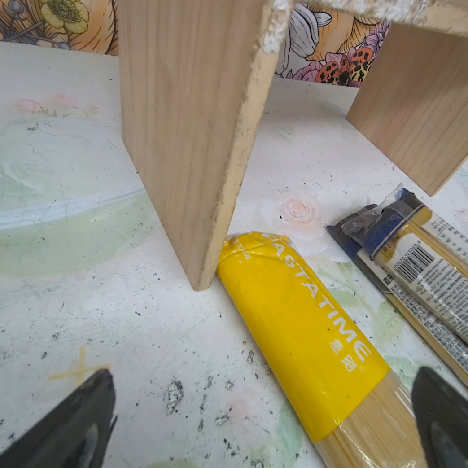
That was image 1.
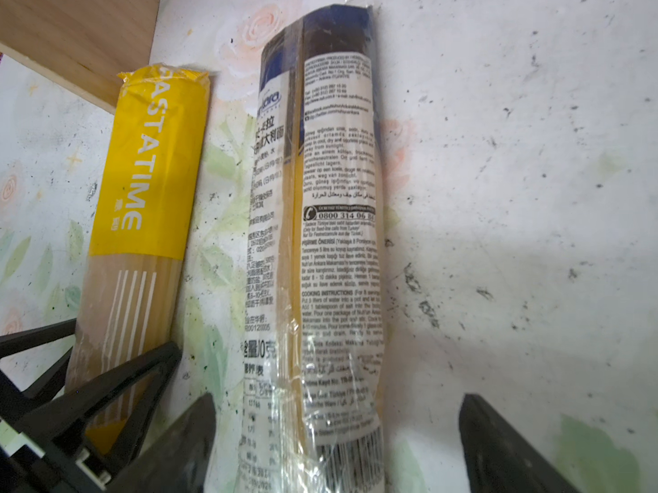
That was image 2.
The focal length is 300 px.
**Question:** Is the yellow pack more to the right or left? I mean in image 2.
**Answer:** Left

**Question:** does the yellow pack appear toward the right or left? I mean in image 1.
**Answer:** Right

